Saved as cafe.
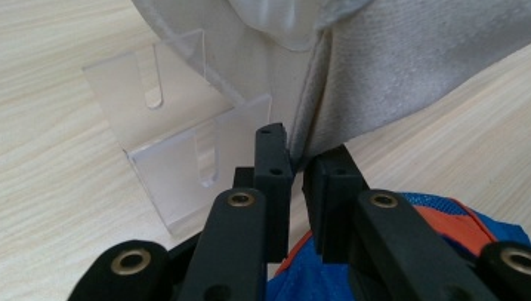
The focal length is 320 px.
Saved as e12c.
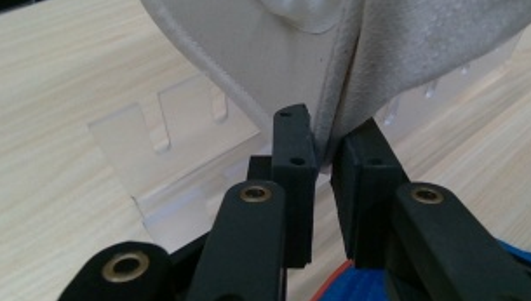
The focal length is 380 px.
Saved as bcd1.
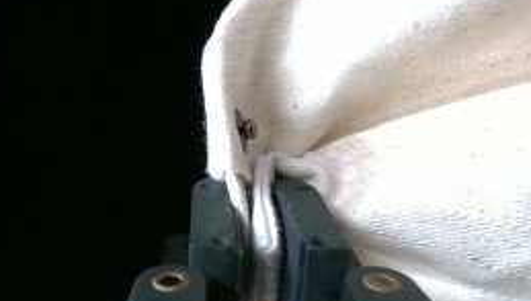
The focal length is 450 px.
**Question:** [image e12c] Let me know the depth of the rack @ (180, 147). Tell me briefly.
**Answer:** Looks like 0.227 m.

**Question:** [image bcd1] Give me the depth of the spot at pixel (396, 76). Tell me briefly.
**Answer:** That's 0.150 m.

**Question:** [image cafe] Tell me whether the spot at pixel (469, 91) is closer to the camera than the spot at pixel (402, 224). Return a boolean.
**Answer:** false

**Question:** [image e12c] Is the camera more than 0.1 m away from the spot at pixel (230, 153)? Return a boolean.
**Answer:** true

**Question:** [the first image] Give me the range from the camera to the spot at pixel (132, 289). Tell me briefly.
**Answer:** Somewhere near 0.053 m.

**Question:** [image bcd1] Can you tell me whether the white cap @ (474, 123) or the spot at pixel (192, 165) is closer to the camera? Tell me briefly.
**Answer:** The white cap @ (474, 123) is closest.

